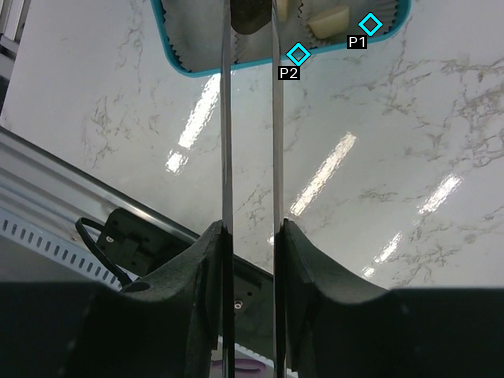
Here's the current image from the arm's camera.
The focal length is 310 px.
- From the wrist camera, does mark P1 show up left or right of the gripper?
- right
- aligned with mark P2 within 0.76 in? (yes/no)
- no
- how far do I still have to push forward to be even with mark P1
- roughly 7.7 in
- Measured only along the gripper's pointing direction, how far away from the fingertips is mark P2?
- roughly 5.6 in
